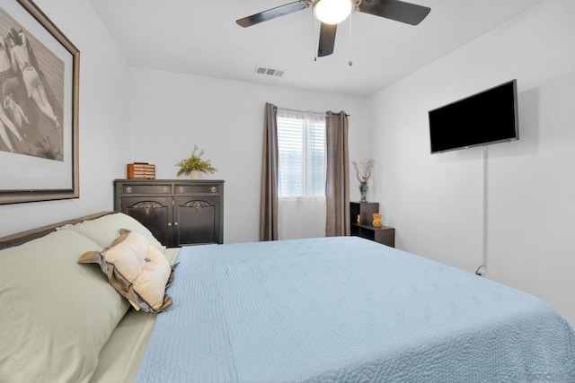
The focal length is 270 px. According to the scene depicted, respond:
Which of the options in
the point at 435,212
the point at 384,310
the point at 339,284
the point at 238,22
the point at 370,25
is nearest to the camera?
the point at 384,310

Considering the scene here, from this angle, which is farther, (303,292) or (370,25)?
(370,25)

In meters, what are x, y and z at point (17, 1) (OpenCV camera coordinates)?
(-1.28, -0.90, 1.26)

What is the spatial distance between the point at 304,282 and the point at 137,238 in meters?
0.86

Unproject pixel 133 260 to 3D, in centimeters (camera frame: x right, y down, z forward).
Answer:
(-63, 28, 109)

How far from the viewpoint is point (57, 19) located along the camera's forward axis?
1646 millimetres

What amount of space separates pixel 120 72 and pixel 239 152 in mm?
1622

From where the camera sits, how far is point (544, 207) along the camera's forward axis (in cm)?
219

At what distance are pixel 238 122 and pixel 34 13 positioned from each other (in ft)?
8.10

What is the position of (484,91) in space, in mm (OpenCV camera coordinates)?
(1807, -914, 2438)

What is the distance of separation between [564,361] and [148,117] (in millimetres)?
4042

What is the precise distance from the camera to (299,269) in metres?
1.56

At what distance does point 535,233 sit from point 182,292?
277 centimetres

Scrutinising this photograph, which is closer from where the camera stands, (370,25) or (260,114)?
(370,25)

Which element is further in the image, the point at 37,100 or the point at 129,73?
the point at 129,73

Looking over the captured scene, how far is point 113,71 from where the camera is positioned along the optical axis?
2.69 m

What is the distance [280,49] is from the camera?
2.91 metres

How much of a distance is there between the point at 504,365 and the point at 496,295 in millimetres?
343

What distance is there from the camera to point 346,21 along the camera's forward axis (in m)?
2.39

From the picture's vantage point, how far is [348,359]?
76cm

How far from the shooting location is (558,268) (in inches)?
82.7

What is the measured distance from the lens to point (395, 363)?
2.59 feet

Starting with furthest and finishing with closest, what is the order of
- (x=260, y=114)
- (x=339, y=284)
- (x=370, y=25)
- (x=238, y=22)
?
1. (x=260, y=114)
2. (x=370, y=25)
3. (x=238, y=22)
4. (x=339, y=284)
